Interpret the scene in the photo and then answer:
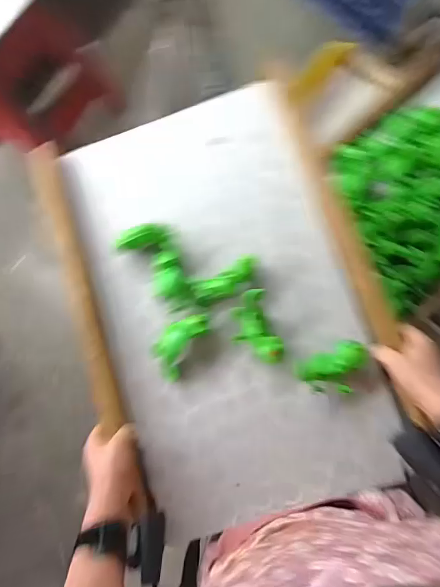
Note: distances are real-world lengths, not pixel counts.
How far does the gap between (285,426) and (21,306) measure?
1147mm

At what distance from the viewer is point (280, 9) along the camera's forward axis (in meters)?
1.193

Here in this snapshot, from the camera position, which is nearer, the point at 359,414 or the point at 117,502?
the point at 117,502

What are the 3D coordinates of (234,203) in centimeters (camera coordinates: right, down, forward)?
(2.2, -13.9, 58.2)

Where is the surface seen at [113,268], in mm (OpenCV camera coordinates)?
(-155, -36, 544)

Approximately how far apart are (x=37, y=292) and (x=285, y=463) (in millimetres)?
1158

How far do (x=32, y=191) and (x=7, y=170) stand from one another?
0.330ft

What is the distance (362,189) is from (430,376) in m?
0.480

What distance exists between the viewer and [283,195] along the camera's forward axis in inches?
22.78

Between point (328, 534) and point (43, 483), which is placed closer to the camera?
point (328, 534)

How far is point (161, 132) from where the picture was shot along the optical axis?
56.5cm

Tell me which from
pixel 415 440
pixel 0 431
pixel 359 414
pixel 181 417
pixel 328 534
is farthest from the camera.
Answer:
pixel 0 431

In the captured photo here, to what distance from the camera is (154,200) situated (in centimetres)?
57.0

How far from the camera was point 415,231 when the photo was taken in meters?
0.747

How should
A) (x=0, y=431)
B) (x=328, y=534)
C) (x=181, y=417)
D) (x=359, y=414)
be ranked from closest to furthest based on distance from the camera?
1. (x=328, y=534)
2. (x=359, y=414)
3. (x=181, y=417)
4. (x=0, y=431)

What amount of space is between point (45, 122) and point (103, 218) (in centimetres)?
76.9

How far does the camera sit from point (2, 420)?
52.74 inches

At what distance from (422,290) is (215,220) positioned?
0.456 m

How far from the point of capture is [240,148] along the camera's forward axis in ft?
1.879

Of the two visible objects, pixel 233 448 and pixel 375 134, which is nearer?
pixel 233 448

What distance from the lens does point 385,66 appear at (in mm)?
872

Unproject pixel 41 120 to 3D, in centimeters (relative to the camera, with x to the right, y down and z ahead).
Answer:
(-52.8, -51.3, 110.6)

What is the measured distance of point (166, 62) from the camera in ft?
2.234
